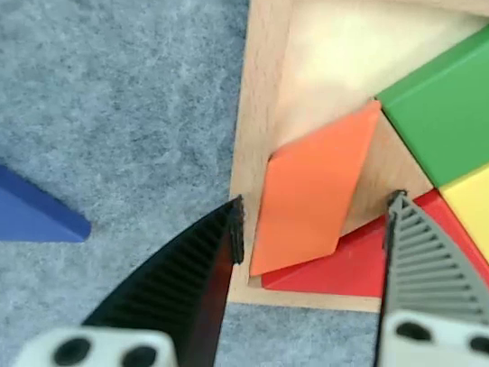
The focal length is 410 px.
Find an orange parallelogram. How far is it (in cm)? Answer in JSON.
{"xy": [316, 188], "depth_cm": 12.1}
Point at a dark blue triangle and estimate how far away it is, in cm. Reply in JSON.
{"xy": [18, 209], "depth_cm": 12.2}
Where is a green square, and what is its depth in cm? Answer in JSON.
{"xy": [469, 100], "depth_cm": 10.5}
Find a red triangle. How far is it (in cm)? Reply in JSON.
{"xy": [356, 263], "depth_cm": 13.8}
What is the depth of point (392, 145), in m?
0.114
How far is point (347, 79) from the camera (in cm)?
10.9
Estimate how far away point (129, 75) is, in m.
0.109
